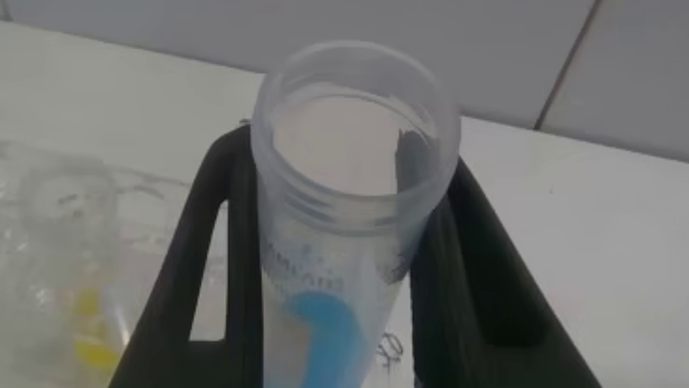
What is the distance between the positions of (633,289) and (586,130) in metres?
0.124

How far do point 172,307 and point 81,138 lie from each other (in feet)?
1.097

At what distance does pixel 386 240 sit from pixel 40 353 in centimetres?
23.4

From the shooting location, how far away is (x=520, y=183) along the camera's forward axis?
39.9 centimetres

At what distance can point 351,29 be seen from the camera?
406 mm

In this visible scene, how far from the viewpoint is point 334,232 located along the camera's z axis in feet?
0.334

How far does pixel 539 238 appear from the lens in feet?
1.211

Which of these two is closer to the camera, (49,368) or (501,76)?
(49,368)

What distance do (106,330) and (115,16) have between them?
275 mm

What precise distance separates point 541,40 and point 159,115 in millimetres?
249

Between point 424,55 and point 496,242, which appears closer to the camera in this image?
point 496,242

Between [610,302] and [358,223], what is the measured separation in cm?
28.6

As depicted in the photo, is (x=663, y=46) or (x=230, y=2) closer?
(x=663, y=46)

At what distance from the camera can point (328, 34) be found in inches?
16.23

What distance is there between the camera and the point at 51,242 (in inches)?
10.81

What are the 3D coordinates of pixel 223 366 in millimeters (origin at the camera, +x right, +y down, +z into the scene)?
(-15, 22, 77)

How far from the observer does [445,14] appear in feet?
1.270

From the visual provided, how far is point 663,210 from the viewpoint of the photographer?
399mm

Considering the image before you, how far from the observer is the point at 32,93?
402 millimetres

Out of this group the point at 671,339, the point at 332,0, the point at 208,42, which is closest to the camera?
the point at 671,339

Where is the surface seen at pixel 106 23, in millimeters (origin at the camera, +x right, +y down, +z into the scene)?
(-178, -127, 436)

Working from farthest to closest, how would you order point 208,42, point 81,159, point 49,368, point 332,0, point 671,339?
1. point 208,42
2. point 332,0
3. point 81,159
4. point 671,339
5. point 49,368

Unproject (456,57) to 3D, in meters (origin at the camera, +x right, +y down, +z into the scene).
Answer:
(0.072, -0.089, 0.408)
